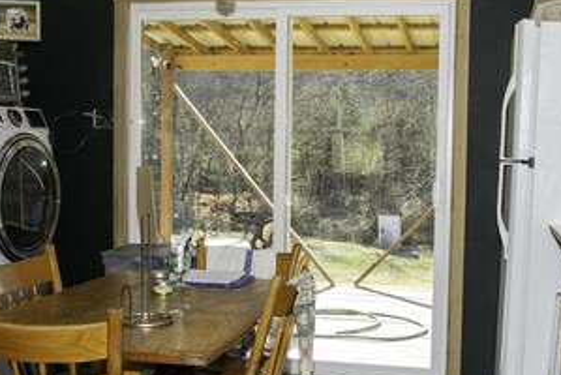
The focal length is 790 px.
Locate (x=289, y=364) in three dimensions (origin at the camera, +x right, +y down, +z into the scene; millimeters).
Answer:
(55, 982, 4362)

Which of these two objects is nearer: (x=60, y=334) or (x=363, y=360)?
(x=60, y=334)

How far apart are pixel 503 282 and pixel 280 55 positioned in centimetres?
174

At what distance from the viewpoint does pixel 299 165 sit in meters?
4.43

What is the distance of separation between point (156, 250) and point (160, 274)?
1021 millimetres

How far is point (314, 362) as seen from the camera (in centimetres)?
431

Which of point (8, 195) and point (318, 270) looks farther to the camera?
point (318, 270)

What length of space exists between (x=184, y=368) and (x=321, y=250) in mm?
1741

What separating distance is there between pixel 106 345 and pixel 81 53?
3.08m

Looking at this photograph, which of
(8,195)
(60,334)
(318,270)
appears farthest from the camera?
(318,270)

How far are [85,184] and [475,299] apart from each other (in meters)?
2.30

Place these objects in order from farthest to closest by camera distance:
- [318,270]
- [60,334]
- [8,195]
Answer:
[318,270], [8,195], [60,334]

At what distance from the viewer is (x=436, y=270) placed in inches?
165

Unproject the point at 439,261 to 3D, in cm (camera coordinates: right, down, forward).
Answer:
(85, 40, 416)

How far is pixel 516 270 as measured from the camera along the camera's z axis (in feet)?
10.7

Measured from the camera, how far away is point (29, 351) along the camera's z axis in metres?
1.85

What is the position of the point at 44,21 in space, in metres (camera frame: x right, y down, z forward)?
(-1.36, -0.96, 4.67)

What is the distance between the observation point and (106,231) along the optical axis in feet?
15.1

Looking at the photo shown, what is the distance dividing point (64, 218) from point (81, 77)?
0.82 m

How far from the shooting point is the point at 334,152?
4.41m

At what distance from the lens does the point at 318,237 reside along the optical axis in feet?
14.7

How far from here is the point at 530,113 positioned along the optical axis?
10.7 ft

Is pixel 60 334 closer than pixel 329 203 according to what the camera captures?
Yes
